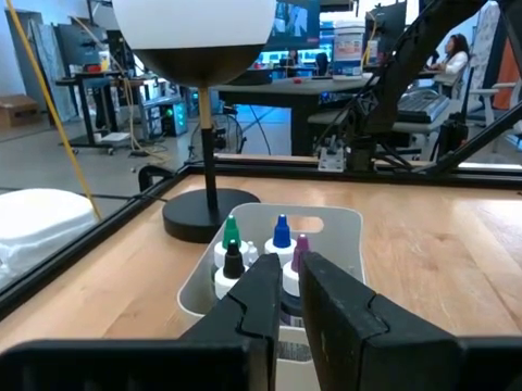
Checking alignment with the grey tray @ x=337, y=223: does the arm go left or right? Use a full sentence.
Relative to the gripper, the grey tray @ x=337, y=223 is on the right.
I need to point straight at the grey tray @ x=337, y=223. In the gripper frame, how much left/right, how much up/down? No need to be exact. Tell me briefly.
Go 0.08 m to the right and 0.10 m down.
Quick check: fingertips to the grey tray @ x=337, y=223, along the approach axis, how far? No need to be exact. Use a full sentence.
Counting only the direction the gripper points, the grey tray @ x=337, y=223 is ahead of the jaw tips by 0.25 m.
